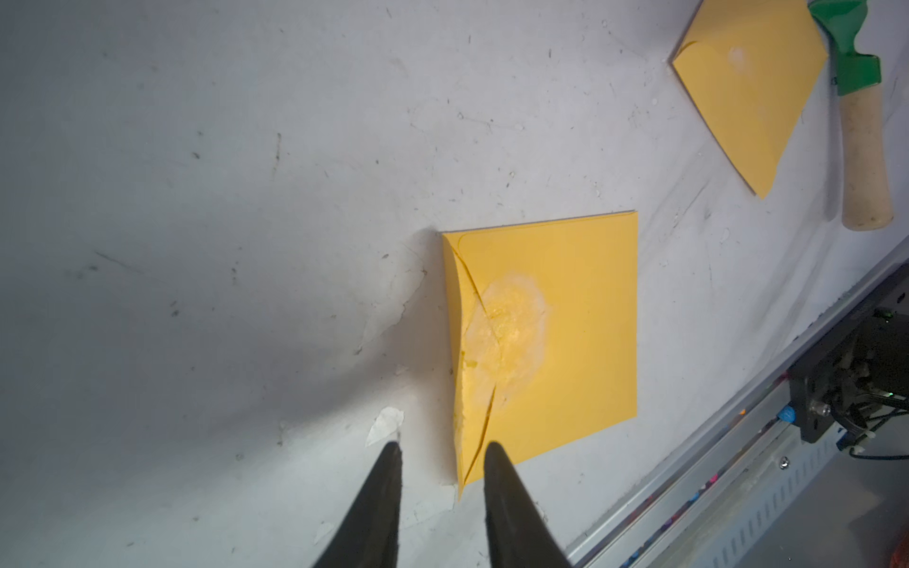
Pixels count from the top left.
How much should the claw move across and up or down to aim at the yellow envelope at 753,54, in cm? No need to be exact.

18cm to the right, 11cm up

